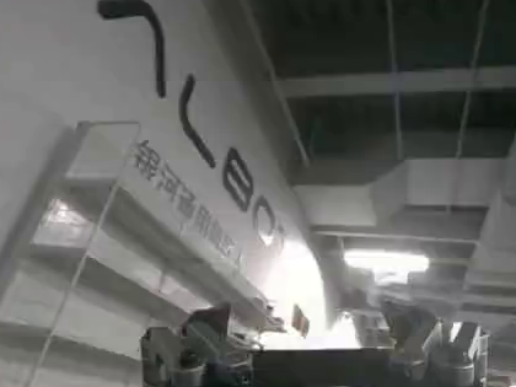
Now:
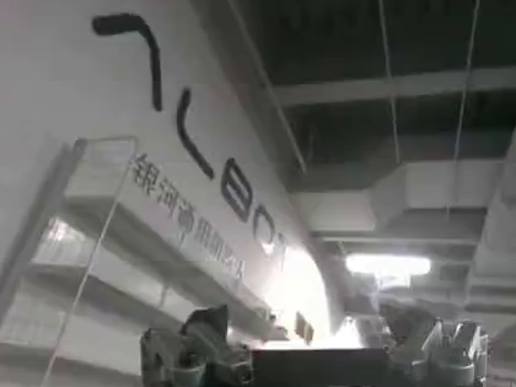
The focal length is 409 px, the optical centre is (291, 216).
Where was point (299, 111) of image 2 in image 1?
[302, 103]
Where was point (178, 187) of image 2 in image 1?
[179, 174]
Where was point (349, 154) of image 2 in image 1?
[351, 148]
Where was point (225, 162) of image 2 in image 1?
[227, 151]
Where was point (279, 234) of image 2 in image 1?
[279, 225]
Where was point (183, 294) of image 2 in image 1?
[181, 281]
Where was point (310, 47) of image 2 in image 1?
[316, 39]
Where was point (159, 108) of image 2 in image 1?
[162, 95]
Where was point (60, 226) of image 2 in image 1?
[60, 208]
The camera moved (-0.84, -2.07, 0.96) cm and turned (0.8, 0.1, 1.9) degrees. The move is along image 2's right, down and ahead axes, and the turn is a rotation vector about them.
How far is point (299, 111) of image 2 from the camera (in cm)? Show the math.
Match in image 1: (302, 103)
Lens distortion: small
With the camera's turn undone = (302, 103) rotated by (-0.8, -0.1, -1.9) degrees = (298, 109)
Disparity in y = 109 - 111 = -2 px, too small to triangulate
Depth ≈ 521.7 cm
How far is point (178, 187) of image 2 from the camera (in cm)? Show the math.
Match in image 1: (179, 174)
Lens distortion: small
With the camera's turn undone = (179, 174) rotated by (-0.8, -0.1, -1.9) degrees = (177, 183)
Disparity in y = 183 - 187 = -4 px, too small to triangulate
Depth ≈ 287.9 cm
